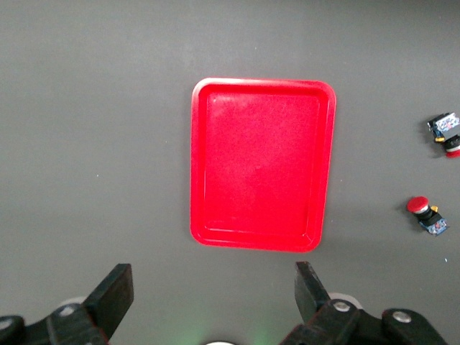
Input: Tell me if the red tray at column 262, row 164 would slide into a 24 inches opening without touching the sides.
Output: yes
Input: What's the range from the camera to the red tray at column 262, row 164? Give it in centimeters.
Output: Estimated at 55.9 centimeters.
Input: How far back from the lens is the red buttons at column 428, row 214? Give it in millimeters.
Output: The depth is 519 millimeters.
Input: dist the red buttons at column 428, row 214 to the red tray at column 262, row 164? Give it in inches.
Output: Roughly 12.8 inches.
